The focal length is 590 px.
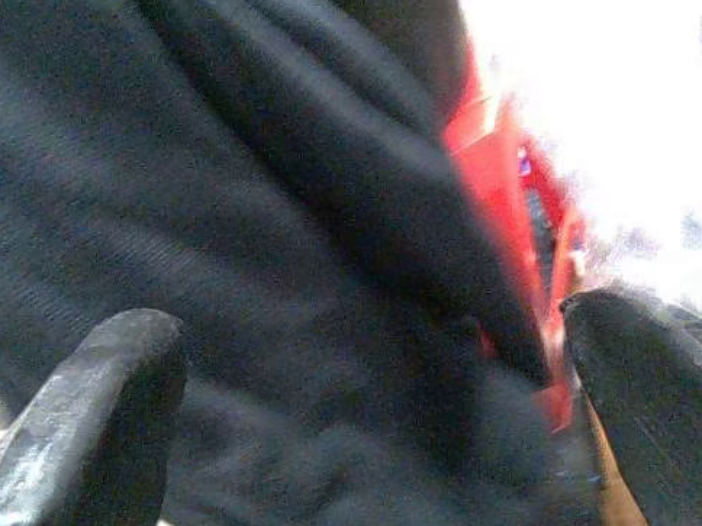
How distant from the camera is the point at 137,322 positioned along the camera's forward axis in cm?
8.6

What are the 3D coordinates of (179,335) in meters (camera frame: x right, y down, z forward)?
(-0.027, 0.012, 0.092)

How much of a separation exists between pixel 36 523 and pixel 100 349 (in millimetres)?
26

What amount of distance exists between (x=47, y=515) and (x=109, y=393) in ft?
0.051

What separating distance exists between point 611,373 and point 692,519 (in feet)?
0.070

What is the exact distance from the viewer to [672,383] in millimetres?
74

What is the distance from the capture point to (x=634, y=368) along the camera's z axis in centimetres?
8.2

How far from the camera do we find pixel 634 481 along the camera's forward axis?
83 mm

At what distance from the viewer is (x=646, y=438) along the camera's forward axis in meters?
0.081

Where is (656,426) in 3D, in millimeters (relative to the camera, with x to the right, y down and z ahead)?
(40, 22, 79)

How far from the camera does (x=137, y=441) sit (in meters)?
0.072

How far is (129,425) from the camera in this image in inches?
2.77

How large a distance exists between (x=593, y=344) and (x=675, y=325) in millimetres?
18

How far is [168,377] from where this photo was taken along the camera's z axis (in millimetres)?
85

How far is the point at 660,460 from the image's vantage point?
7.8cm

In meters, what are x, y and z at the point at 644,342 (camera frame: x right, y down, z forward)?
(0.039, 0.011, 0.078)
